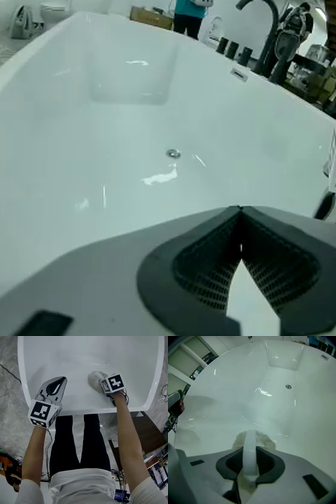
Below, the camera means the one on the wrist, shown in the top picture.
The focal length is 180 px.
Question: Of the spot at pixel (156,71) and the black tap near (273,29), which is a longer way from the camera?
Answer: spot at pixel (156,71)

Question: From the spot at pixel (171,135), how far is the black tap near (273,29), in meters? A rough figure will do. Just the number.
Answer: 0.68

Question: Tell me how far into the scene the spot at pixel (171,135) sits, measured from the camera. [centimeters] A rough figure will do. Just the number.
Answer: 94

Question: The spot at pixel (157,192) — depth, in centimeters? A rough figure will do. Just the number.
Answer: 68

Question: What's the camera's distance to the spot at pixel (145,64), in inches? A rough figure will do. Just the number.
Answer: 40

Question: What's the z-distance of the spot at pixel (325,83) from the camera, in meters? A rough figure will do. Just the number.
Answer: 1.90

